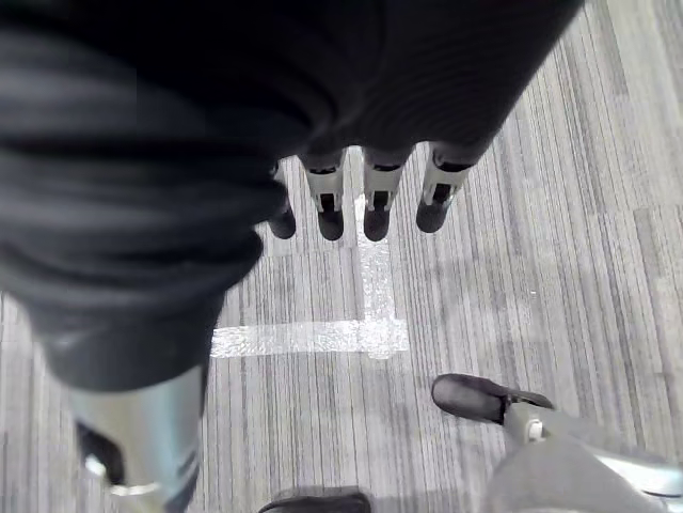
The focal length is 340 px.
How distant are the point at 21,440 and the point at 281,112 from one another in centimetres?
98.3

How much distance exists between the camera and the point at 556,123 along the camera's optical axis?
22.57 inches

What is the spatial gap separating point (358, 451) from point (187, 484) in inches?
22.13

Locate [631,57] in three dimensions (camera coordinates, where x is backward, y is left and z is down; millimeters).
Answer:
(-562, -515, -364)

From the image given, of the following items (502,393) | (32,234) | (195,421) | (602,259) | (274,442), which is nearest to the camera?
(32,234)

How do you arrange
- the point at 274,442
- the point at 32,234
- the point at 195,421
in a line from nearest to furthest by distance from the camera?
1. the point at 32,234
2. the point at 195,421
3. the point at 274,442

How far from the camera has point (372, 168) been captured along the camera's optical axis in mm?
134

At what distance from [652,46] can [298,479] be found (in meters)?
0.963

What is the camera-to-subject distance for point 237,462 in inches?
25.08

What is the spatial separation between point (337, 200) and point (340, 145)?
63 mm

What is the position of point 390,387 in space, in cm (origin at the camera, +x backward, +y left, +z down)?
(-58.1, -11.0, 19.7)

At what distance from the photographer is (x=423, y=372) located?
572 millimetres

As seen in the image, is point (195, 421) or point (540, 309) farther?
point (540, 309)

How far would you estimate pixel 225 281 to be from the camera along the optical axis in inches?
2.53

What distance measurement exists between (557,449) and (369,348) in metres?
0.349

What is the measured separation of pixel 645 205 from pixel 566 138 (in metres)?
0.160

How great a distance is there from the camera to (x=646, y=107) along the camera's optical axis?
546mm

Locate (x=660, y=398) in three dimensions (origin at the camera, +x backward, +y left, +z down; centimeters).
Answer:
(-49.8, -49.7, 18.6)

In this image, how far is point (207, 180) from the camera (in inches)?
2.04

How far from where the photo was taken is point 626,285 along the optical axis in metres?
0.521

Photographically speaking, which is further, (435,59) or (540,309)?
(540,309)

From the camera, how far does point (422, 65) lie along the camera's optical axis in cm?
6.1
